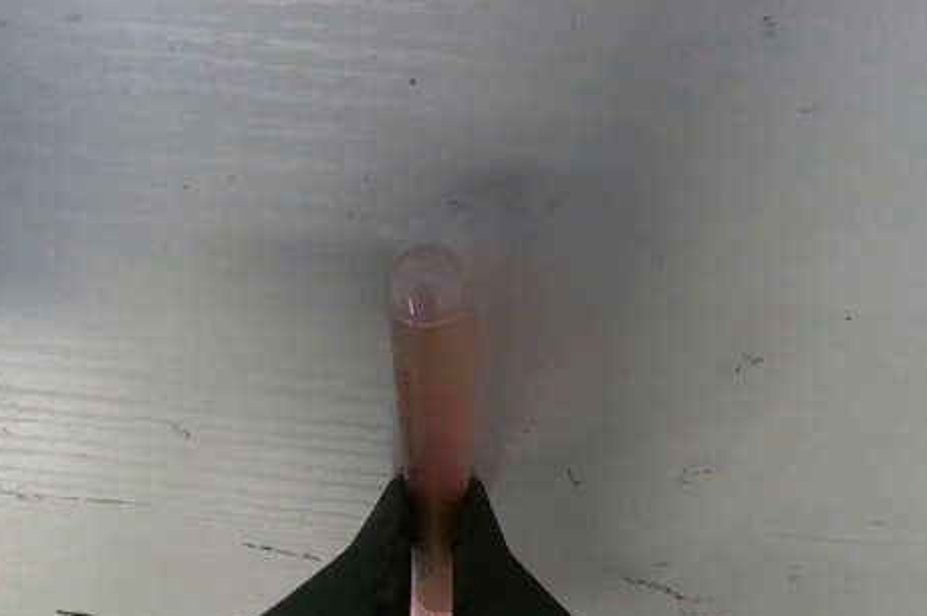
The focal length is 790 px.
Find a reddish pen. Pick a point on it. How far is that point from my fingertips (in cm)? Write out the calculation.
Where the fingertips would meet: at (440, 500), depth ~ 14.9 cm
Reddish pen: at (430, 284), depth ~ 11.0 cm
Ahead = object depth - fingertip depth = 11.0 - 14.9 = -3.9 cm
Right of the fingertips ~ 0.0 cm
Down from the fingertips ~ -3.4 cm
Distance = sqrt(ahead**2 + right**2 + down**2) = sqrt((-3.9)**2 + 0.0**2 + (-3.4)**2) = 5.2 cm
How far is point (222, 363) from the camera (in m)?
0.127
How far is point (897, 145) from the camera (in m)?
0.095
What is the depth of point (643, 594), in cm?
17.2
